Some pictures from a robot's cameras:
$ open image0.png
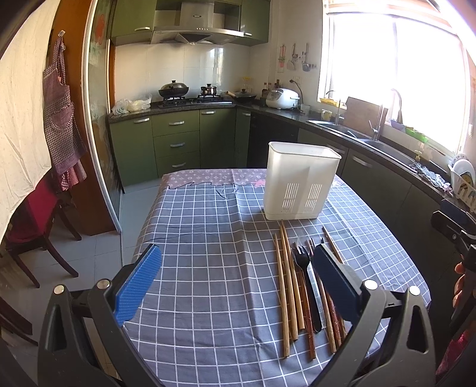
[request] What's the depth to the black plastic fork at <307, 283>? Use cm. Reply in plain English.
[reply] The distance between the camera and the black plastic fork at <307, 283> comes out to 25.7 centimeters.
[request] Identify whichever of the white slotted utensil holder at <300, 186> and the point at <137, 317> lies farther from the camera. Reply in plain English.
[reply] Measured from the camera, the farther of the white slotted utensil holder at <300, 186> and the point at <137, 317> is the white slotted utensil holder at <300, 186>.
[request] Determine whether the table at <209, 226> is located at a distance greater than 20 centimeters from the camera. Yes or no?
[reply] Yes.
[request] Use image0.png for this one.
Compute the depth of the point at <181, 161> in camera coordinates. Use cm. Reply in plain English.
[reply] From the lens, the point at <181, 161> is about 180.9 centimeters away.
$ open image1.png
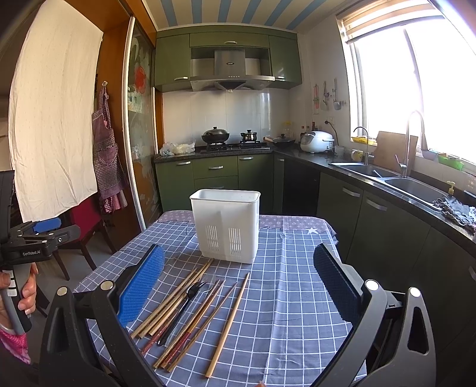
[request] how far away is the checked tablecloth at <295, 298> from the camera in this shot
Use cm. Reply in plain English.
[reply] From the viewpoint of this photo, the checked tablecloth at <295, 298> is 29.5 centimeters away.
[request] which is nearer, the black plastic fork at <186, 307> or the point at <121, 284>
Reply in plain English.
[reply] Between the black plastic fork at <186, 307> and the point at <121, 284>, the one closer to the camera is the point at <121, 284>.
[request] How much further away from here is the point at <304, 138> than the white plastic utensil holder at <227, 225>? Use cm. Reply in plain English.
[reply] Along the optical axis, the point at <304, 138> lies beyond the white plastic utensil holder at <227, 225> by 126.6 centimeters.
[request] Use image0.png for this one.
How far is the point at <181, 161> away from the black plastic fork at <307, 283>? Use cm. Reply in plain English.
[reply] The segment joining the point at <181, 161> and the black plastic fork at <307, 283> has a length of 176.3 centimeters.
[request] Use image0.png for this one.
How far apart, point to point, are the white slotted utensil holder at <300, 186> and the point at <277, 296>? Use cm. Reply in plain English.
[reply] The segment joining the white slotted utensil holder at <300, 186> and the point at <277, 296> has a length of 20.9 centimeters.
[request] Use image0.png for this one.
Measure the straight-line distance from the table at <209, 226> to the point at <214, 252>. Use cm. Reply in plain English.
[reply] Measured in 3D, the distance from the table at <209, 226> to the point at <214, 252> is 7.0 centimeters.
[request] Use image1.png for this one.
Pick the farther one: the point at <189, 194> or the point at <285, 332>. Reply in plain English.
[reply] Of the point at <189, 194> and the point at <285, 332>, the one sitting further away is the point at <189, 194>.
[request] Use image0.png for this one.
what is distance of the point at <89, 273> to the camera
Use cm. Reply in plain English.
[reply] From where the picture was taken, the point at <89, 273> is about 87.7 centimeters away.
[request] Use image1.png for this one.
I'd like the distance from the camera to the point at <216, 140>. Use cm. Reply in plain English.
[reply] The camera is separated from the point at <216, 140> by 196.1 centimeters.
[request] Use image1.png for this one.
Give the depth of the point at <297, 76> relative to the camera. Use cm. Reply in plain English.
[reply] The distance between the lens and the point at <297, 76> is 179.8 centimeters.
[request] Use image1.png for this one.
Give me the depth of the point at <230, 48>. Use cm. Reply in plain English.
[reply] The distance between the camera and the point at <230, 48> comes out to 162.8 centimeters.
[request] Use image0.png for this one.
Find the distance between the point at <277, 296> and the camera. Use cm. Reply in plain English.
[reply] The camera is separated from the point at <277, 296> by 24.4 centimeters.
